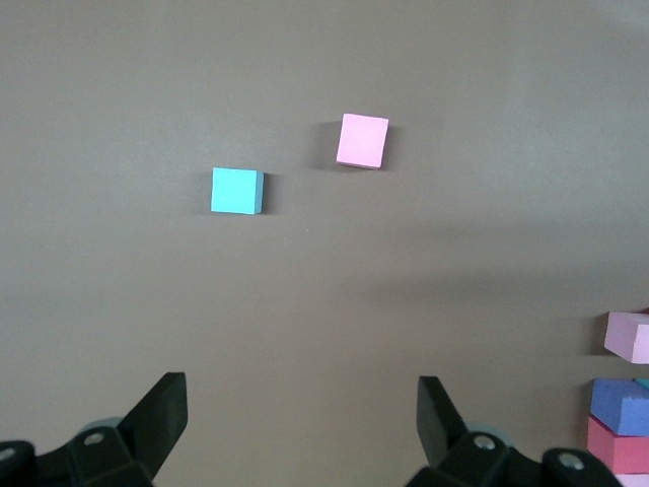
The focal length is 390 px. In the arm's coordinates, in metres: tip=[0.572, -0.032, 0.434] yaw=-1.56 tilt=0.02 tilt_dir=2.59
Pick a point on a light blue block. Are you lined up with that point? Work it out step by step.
Light blue block: pixel (237, 188)
Going straight down, the gripper lands at: (324, 258)
Offset right in the image ≈ -0.113 m
Offset up in the image ≈ 0.106 m
Image right, in the arm's axes = (cos(yaw), sin(yaw)) = (cos(-1.56), sin(-1.56)) = (0.011, -1.000)
Image up, in the arm's axes = (-sin(yaw), cos(yaw)) = (1.000, 0.011)
Move = offset right × image right + offset up × image up = -0.113 × (0.011, -1.000) + 0.106 × (1.000, 0.011) = (0.105, 0.114) m
Target = tip + move = (0.572, -0.032) + (0.105, 0.114) = (0.677, 0.082) m
Distance to move = √(0.105² + 0.114²) = 0.155 m
Lined up (within 0.02 m)? 0.155 ≥ 0.02, so no
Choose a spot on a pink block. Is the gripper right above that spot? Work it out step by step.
Pink block: pixel (363, 132)
Going straight down, the gripper lands at: (324, 258)
Offset right in the image ≈ 0.057 m
Offset up in the image ≈ 0.175 m
Image right, in the arm's axes = (cos(yaw), sin(yaw)) = (cos(-1.56), sin(-1.56)) = (0.011, -1.000)
Image up, in the arm's axes = (-sin(yaw), cos(yaw)) = (1.000, 0.011)
Move = offset right × image right + offset up × image up = 0.057 × (0.011, -1.000) + 0.175 × (1.000, 0.011) = (0.176, -0.055) m
Target = tip + move = (0.572, -0.032) + (0.176, -0.055) = (0.748, -0.087) m
Distance to move = √(0.176² + (-0.055)²) = 0.184 m
Lined up (within 0.02 m)? 0.184 ≥ 0.02, so no
